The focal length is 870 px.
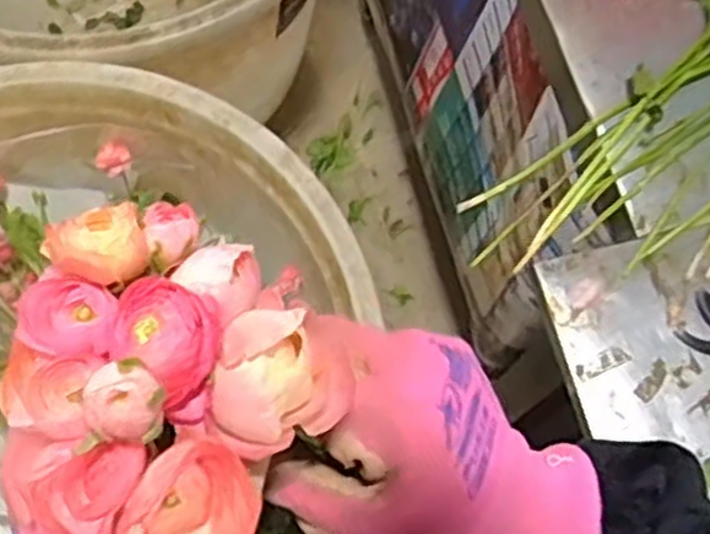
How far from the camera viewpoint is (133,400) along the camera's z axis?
19.5cm

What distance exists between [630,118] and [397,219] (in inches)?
33.68

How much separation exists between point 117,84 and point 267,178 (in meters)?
0.214

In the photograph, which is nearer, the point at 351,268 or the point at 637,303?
the point at 637,303

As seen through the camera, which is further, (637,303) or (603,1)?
(603,1)

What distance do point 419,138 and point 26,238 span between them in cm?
64.3

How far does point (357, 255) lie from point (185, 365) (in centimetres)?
70.6

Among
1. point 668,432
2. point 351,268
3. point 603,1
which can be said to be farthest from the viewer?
point 351,268

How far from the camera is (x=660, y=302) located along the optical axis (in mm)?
705

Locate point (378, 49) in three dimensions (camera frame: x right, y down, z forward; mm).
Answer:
(41, -422, 1697)

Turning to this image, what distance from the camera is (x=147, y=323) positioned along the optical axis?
22.1cm

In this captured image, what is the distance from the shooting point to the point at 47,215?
111.9cm

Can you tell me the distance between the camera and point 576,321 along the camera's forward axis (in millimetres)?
696

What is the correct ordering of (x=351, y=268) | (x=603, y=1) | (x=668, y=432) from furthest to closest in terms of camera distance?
(x=351, y=268)
(x=603, y=1)
(x=668, y=432)

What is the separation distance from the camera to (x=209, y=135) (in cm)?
99.5

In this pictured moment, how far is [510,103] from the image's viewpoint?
1059 millimetres

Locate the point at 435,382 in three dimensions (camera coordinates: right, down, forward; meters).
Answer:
(0.024, 0.035, 0.267)

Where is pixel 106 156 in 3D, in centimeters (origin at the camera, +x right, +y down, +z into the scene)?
(-29.8, -13.1, 100.9)

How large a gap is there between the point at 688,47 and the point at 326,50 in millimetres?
987

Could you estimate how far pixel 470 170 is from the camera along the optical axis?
1226mm

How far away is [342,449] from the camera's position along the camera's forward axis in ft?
0.844

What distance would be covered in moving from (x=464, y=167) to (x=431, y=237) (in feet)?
1.232
